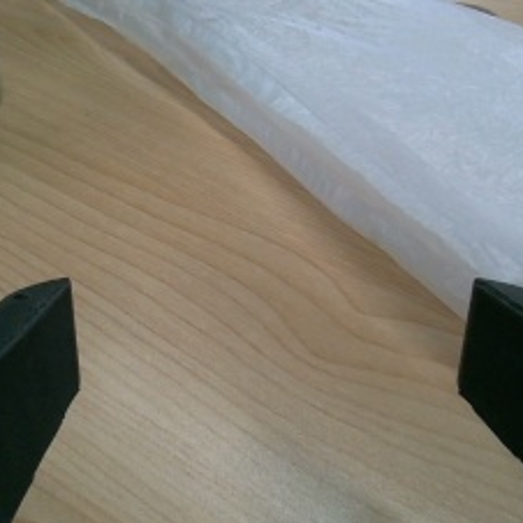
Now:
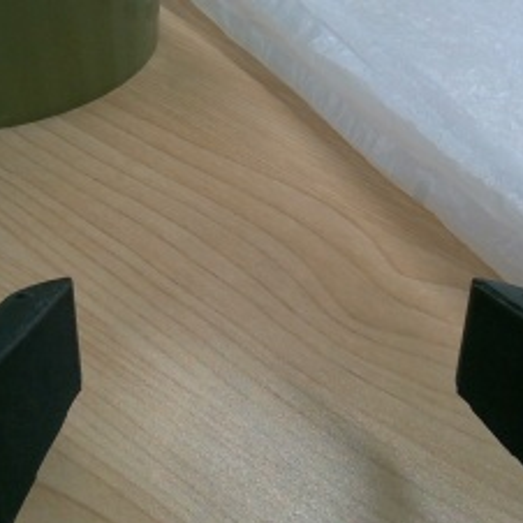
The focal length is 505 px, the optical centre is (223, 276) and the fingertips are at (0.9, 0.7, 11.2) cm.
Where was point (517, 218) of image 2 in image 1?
[455, 255]
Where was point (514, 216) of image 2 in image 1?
[453, 253]
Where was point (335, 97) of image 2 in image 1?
[296, 152]
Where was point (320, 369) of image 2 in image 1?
[284, 404]
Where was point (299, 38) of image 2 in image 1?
[262, 99]
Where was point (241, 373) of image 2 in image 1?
[212, 412]
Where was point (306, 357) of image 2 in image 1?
[271, 394]
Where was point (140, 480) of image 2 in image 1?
[120, 514]
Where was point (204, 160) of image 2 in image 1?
[180, 217]
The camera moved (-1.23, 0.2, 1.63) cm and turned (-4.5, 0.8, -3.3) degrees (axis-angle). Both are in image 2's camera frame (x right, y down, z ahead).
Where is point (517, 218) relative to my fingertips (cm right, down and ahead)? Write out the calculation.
Match in image 1: (455, 255)
Lens distortion: small
Without the rotation = (455, 255) rotated by (4.5, -0.8, 3.3) degrees = (450, 229)
Disparity in x = 450 - 517 = -67 px
Pixels from centre = 450 - 223 = 227 px
Depth = (focal length × move right - pixels from centre × move ahead) / disparity = (505 × (-1.23) - 227 × 1.63) / (-67) = (-621.15 - 370.01) / (-67) = -991.16 / (-67) = 14.8 cm
Right of the camera = (x - centre x) × depth / focal length = (517 - 223) × 14.8 / 505 = 8.6 cm
Down from the camera = (y - centre y) × depth / focal length = (218 - 276) × 14.8 / 505 = -1.7 cm
From the fingertips = (right, down, depth) - fingertips = (8.6, -1.7, 14.8) - (0.9, 0.7, 11.2) = (7.7, -2.4, 3.6) cm
Would the fingertips close on that exact spot? no
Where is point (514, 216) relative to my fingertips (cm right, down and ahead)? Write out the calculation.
Match in image 1: (453, 253)
Lens distortion: small
Without the rotation = (453, 253) rotated by (4.5, -0.8, 3.3) degrees = (448, 226)
Disparity in x = 448 - 514 = -66 px
Pixels from centre = 448 - 223 = 225 px
Depth = (focal length × move right - pixels from centre × move ahead) / disparity = (505 × (-1.23) - 225 × 1.63) / (-66) = (-621.15 - 366.75) / (-66) = -987.9 / (-66) = 15.0 cm
Right of the camera = (x - centre x) × depth / focal length = (514 - 223) × 15.0 / 505 = 8.6 cm
Down from the camera = (y - centre y) × depth / focal length = (216 - 276) × 15.0 / 505 = -1.8 cm
From the fingertips = (right, down, depth) - fingertips = (8.6, -1.8, 15.0) - (0.9, 0.7, 11.2) = (7.7, -2.5, 3.8) cm
Would the fingertips close on that exact spot? no
